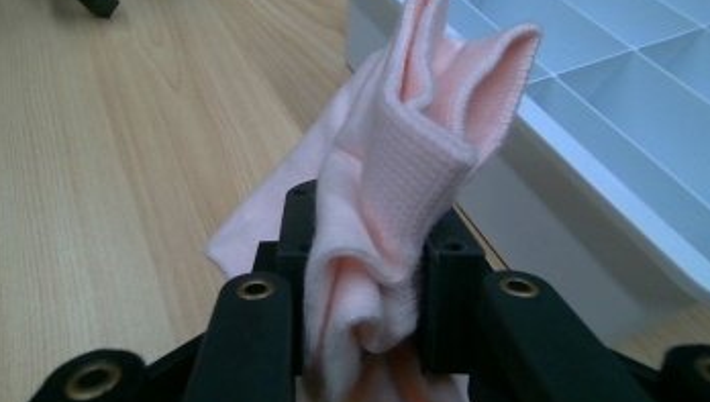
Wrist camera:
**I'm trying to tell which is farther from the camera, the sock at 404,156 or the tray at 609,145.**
the tray

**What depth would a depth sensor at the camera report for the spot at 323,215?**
8.5 centimeters

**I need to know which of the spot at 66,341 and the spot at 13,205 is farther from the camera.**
the spot at 13,205

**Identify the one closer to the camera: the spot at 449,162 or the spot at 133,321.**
the spot at 449,162

